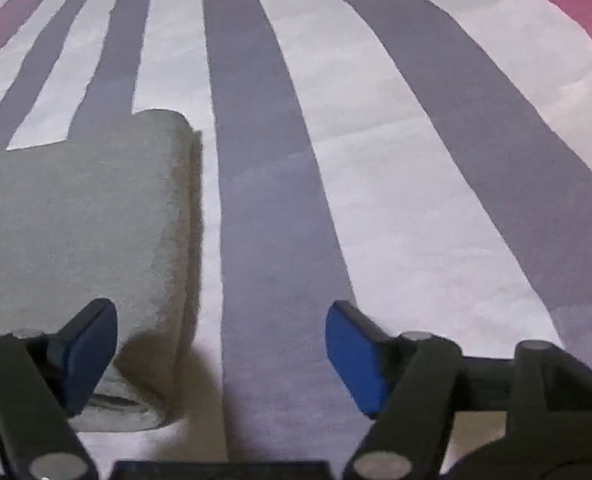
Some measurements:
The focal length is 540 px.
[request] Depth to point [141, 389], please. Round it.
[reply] Point [141, 389] sits about 16 centimetres away.
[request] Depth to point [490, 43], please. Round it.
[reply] Point [490, 43] sits about 26 centimetres away.
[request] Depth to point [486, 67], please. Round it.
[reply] Point [486, 67] sits about 25 centimetres away.
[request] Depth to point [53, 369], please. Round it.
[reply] Point [53, 369] sits about 9 centimetres away.
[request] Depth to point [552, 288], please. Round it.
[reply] Point [552, 288] sits about 16 centimetres away.
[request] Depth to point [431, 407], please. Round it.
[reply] Point [431, 407] sits about 8 centimetres away.
